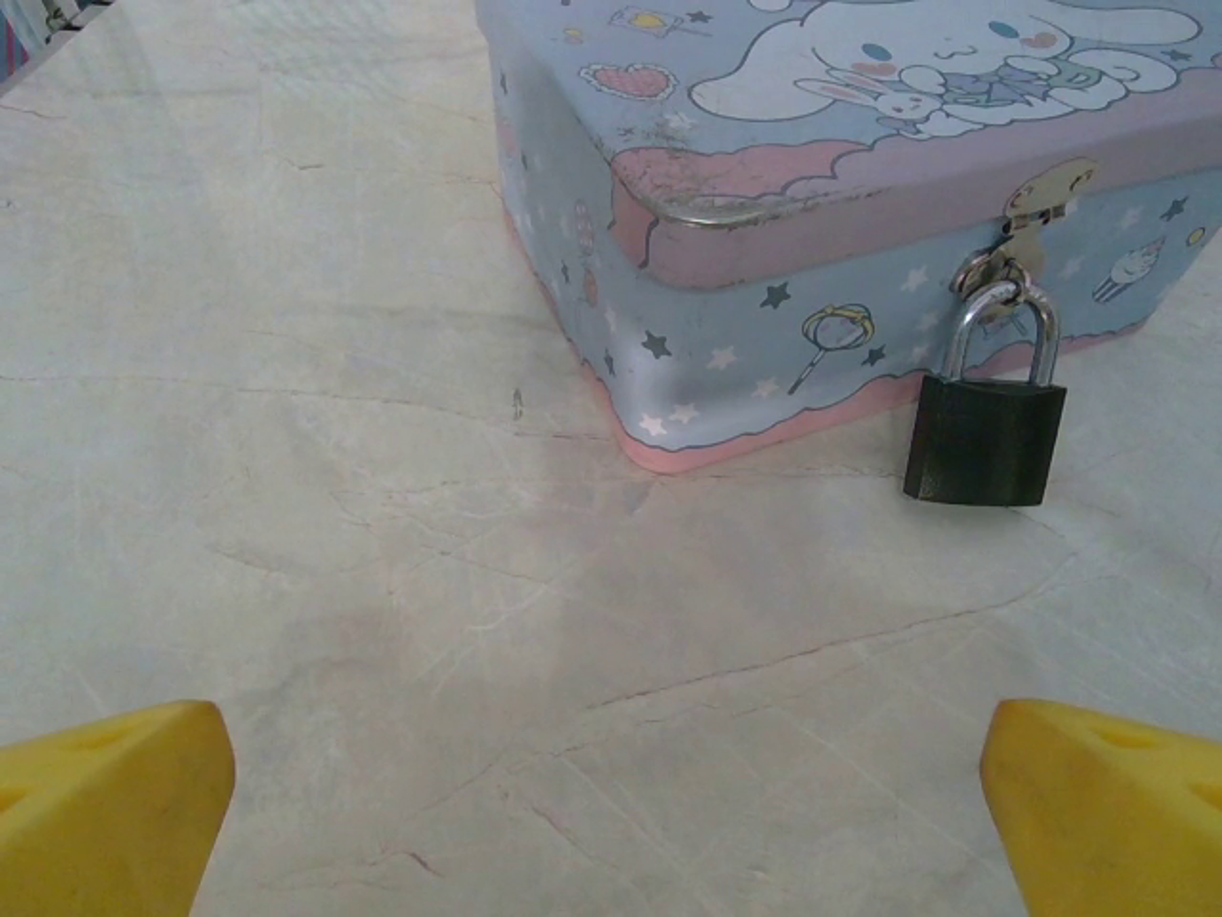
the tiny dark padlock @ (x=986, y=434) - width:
3.1 cm
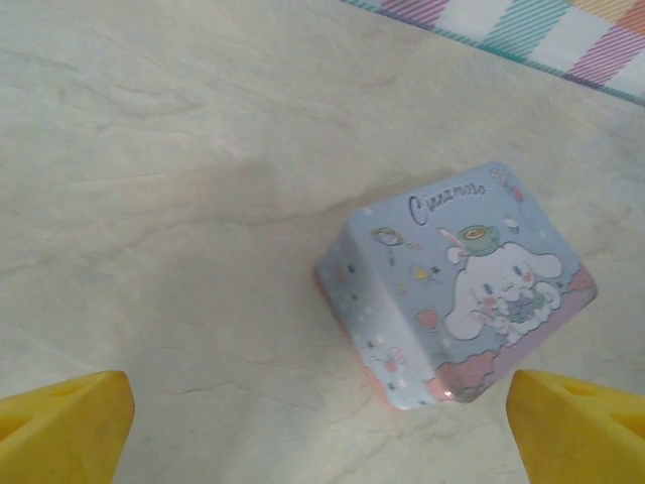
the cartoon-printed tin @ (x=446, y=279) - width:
12.6 cm
